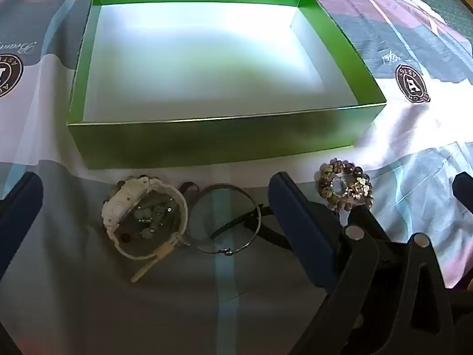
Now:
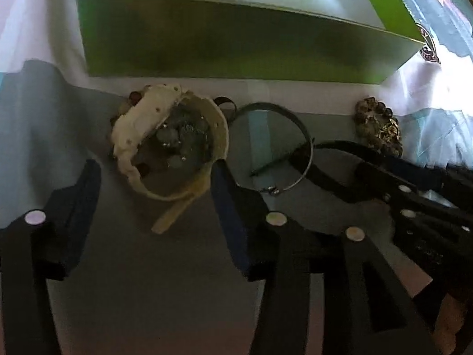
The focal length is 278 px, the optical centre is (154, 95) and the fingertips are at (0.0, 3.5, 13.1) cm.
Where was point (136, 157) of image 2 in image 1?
[118, 230]
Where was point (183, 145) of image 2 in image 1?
[153, 221]
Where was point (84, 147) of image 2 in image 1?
[83, 222]
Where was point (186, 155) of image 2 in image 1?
[154, 228]
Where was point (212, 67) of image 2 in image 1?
[185, 158]
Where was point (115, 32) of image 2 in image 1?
[99, 145]
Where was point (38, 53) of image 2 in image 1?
[49, 154]
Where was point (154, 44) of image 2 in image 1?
[135, 149]
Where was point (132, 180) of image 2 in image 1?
[116, 245]
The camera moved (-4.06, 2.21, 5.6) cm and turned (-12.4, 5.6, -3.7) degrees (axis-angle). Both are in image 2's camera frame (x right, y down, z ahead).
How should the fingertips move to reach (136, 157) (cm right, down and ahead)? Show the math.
Match in image 1: (118, 230)
Lens distortion: too large to triangulate
Depth by eye ~ 15.4 cm
Right of the camera = (x - centre x) * depth / focal length = (136 - 154) * 15.4 / 278 = -1.0 cm
Down from the camera = (y - centre y) * depth / focal length = (157 - 95) * 15.4 / 278 = 3.4 cm
From the fingertips = (right, down, depth) - fingertips = (-1.0, 3.4, 15.4) - (0.0, 3.5, 13.1) = (-1.0, -0.1, 2.3) cm
Would the fingertips close on that exact spot? no
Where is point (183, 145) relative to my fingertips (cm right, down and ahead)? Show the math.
Match in image 1: (153, 221)
Lens distortion: small
Corrected for the turn = (153, 221) rotated by (12.4, -5.6, 3.7) degrees = (121, 153)
Disparity in x = 121 - 183 = -62 px
Pixels from centre = 121 - 154 = -33 px
Depth = (focal length * move right - pixels from centre * move ahead) / disparity = (278 * (-4.06) - (-33) * 5.6) / (-62) = (-1128.68 - (-184.8)) / (-62) = -943.88 / (-62) = 15.2 cm
Right of the camera = (x - centre x) * depth / focal length = (183 - 154) * 15.2 / 278 = 1.6 cm
Down from the camera = (y - centre y) * depth / focal length = (145 - 95) * 15.2 / 278 = 2.7 cm
From the fingertips = (right, down, depth) - fingertips = (1.6, 2.7, 15.2) - (0.0, 3.5, 13.1) = (1.6, -0.8, 2.1) cm
Would the fingertips close on that exact spot? no
